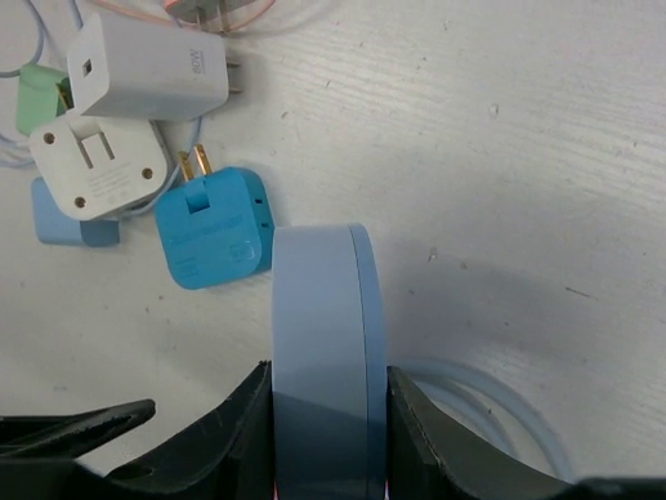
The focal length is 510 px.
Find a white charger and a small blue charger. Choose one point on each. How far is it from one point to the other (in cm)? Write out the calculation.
White charger: pixel (134, 70), depth ≈ 20.8 cm
Small blue charger: pixel (214, 219), depth ≈ 26.0 cm
Gap in the image plane ≈ 5.6 cm
Depth gap = 26.0 - 20.8 = 5.2 cm
Distance = sqrt(gap in the image plane^2 + depth gap^2) = sqrt(5.6^2 + 5.2^2) = 7.6 cm
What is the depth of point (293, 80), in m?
0.244
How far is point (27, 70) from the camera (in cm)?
27.9
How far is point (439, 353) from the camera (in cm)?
23.9
